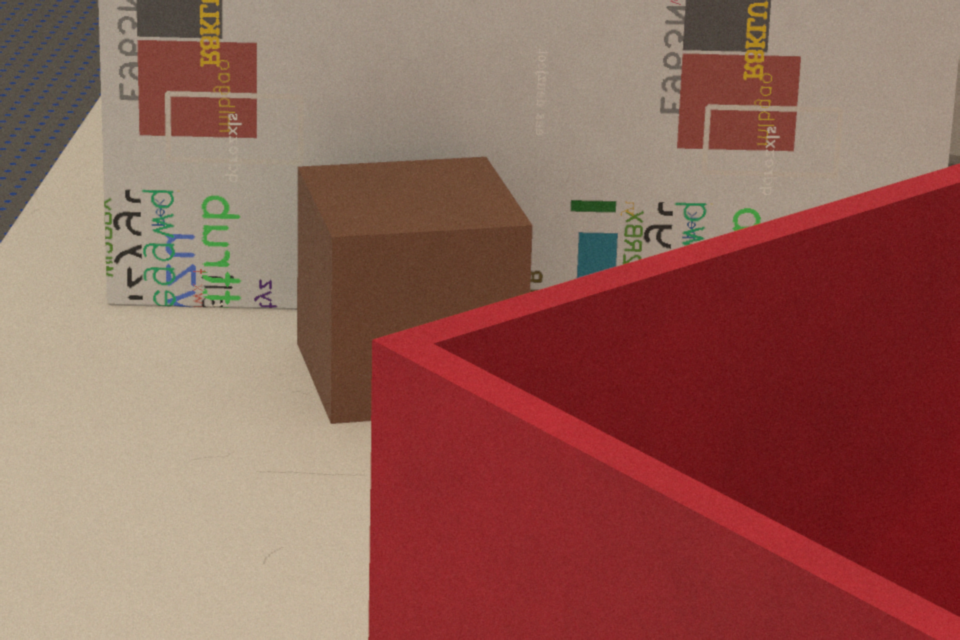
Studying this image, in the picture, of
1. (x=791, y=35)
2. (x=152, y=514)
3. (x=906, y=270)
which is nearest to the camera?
(x=906, y=270)

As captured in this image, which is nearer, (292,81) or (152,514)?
(152,514)

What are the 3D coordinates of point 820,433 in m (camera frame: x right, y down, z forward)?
(0.049, 0.016, 0.398)

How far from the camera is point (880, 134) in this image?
638 millimetres

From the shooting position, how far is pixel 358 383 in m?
0.596

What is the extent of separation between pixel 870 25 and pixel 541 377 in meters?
0.292

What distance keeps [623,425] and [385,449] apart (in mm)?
39

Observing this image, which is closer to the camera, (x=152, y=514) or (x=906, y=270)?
(x=906, y=270)

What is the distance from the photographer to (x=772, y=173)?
25.25 inches

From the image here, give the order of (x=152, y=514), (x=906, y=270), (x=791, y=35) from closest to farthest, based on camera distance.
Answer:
(x=906, y=270)
(x=152, y=514)
(x=791, y=35)

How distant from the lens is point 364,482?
0.573m

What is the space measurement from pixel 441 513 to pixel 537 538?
0.060 ft

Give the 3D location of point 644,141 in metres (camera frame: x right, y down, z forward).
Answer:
(0.038, -0.041, 0.638)

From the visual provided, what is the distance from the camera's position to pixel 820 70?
0.631m

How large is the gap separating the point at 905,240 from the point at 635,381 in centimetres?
5.2

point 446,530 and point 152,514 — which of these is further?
point 152,514

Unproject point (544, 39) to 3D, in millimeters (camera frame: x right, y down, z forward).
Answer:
(15, -63, 628)

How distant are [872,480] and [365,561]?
0.513 feet

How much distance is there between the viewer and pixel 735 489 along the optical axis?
38.9cm

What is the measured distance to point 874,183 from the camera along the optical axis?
64.2 cm

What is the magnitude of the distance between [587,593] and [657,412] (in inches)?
2.25

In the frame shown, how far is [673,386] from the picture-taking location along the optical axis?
1.226 feet

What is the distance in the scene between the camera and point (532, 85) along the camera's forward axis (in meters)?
0.633
